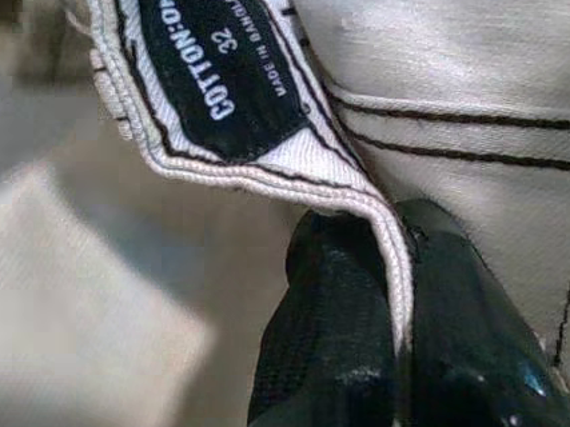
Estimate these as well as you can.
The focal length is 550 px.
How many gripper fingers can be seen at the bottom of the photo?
Two
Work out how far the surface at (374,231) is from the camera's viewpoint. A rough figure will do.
7 cm.
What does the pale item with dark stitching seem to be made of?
Woven cloth, like denim
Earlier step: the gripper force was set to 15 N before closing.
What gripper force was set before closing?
15 N
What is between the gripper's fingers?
The edge of a pale garment
